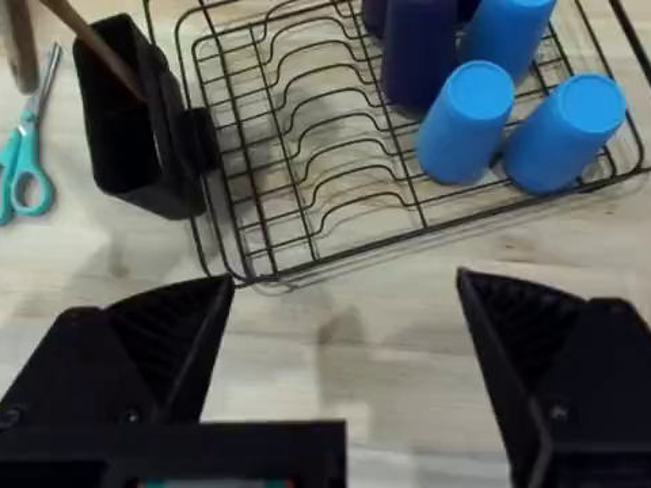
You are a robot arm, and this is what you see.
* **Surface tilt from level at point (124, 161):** 85 degrees
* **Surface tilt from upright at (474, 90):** 88 degrees
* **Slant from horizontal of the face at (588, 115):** 1 degree
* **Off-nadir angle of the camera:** 13 degrees
